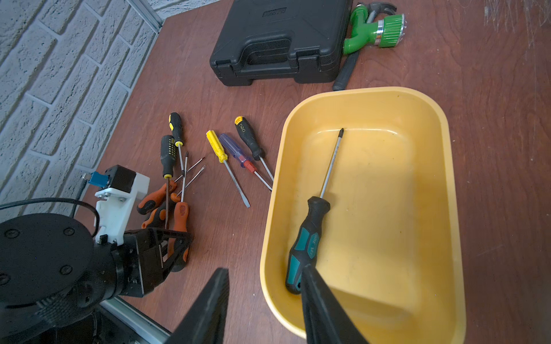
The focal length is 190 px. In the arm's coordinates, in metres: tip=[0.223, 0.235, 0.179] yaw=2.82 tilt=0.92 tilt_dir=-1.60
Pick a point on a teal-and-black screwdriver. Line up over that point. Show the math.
Teal-and-black screwdriver: pixel (303, 254)
Spot straight below the gripper: (316, 266)
Gap right in the image ≈ -0.009 m
Gap up in the image ≈ 0.012 m
Image right, in the arm's axes = (cos(yaw), sin(yaw)) = (cos(2.82), sin(2.82)) = (-0.949, 0.316)
Image up, in the arm's axes = (-sin(yaw), cos(yaw)) = (-0.316, -0.949)
Move = gap right * image right + gap up * image up = -0.009 * (-0.949, 0.316) + 0.012 * (-0.316, -0.949) = (0.005, -0.014) m
New position = tip + move = (0.223, 0.235) + (0.005, -0.014) = (0.228, 0.221) m
Length of the move = sqrt(0.005^2 + (-0.014)^2) = 0.015 m
Lined up before the move (within 0.02 m)? 0.015 < 0.02, so yes
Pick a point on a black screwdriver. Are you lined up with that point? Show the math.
Black screwdriver: pixel (245, 132)
Spot straight below the gripper: (316, 266)
Gap right in the image ≈ -0.099 m
Gap up in the image ≈ 0.195 m
Image right, in the arm's axes = (cos(yaw), sin(yaw)) = (cos(2.82), sin(2.82)) = (-0.949, 0.316)
Image up, in the arm's axes = (-sin(yaw), cos(yaw)) = (-0.316, -0.949)
Move = gap right * image right + gap up * image up = -0.099 * (-0.949, 0.316) + 0.195 * (-0.316, -0.949) = (0.032, -0.216) m
New position = tip + move = (0.223, 0.235) + (0.032, -0.216) = (0.255, 0.019) m
Length of the move = sqrt(0.032^2 + (-0.216)^2) = 0.218 m
Lined up (within 0.02 m)? 0.218 >= 0.02, so no
